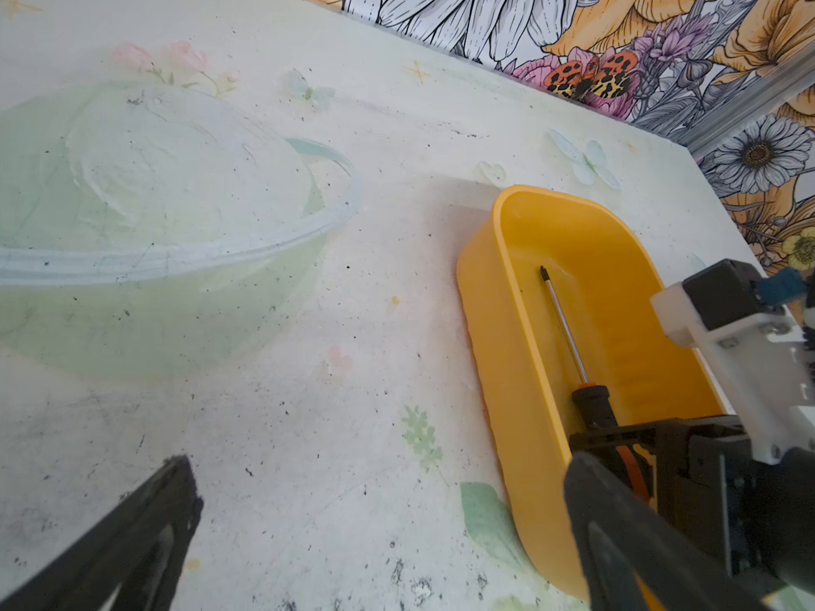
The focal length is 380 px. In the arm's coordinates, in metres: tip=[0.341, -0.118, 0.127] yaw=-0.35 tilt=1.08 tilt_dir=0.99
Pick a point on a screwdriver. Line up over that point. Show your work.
Screwdriver: at (565, 327)
Spot straight below the gripper: (284, 504)
Offset right in the picture ≈ 0.221 m
Offset up in the picture ≈ 0.122 m
Picture right, in the arm's axes = (cos(yaw), sin(yaw)) = (cos(-0.35), sin(-0.35)) = (0.939, -0.343)
Picture up, in the arm's axes = (-sin(yaw), cos(yaw)) = (0.343, 0.939)
Move = offset right · picture right + offset up · picture up = 0.221 · (0.939, -0.343) + 0.122 · (0.343, 0.939) = (0.249, 0.039) m
Goal = tip + move = (0.341, -0.118) + (0.249, 0.039) = (0.590, -0.079) m
Length of the move = √(0.249² + 0.039²) = 0.252 m
Lined up before the move (within 0.02 m)? 0.252 ≥ 0.02, so no
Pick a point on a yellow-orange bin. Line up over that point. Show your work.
Yellow-orange bin: at (509, 348)
Spot straight below the gripper: (284, 504)
Offset right in the picture ≈ 0.119 m
Offset up in the picture ≈ 0.076 m
Picture right, in the arm's axes = (cos(yaw), sin(yaw)) = (cos(-0.35), sin(-0.35)) = (0.939, -0.343)
Picture up, in the arm's axes = (-sin(yaw), cos(yaw)) = (0.343, 0.939)
Move = offset right · picture right + offset up · picture up = 0.119 · (0.939, -0.343) + 0.076 · (0.343, 0.939) = (0.138, 0.031) m
Goal = tip + move = (0.341, -0.118) + (0.138, 0.031) = (0.479, -0.087) m
Length of the move = √(0.138² + 0.031²) = 0.141 m
Lined up before the move (within 0.02 m)? 0.141 ≥ 0.02, so no
